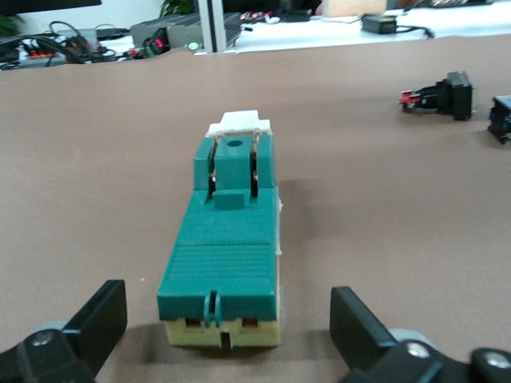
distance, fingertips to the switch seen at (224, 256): 1.5 in.
